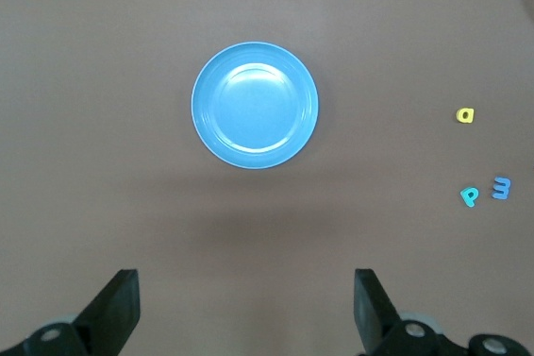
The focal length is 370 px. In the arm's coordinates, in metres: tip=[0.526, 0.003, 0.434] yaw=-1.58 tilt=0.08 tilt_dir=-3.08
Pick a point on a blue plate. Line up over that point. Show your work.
Blue plate: at (254, 92)
Going straight down, the gripper lands at: (263, 132)
Offset right in the image ≈ -0.013 m
Offset up in the image ≈ 0.066 m
Image right, in the arm's axes = (cos(yaw), sin(yaw)) = (cos(-1.58), sin(-1.58)) = (-0.009, -1.000)
Image up, in the arm's axes = (-sin(yaw), cos(yaw)) = (1.000, -0.009)
Move = offset right * image right + offset up * image up = -0.013 * (-0.009, -1.000) + 0.066 * (1.000, -0.009) = (0.066, 0.012) m
New position = tip + move = (0.526, 0.003) + (0.066, 0.012) = (0.592, 0.015) m
Distance to move = sqrt(0.066^2 + 0.012^2) = 0.067 m
Lined up before moving (within 0.02 m)? 0.067 >= 0.02, so no
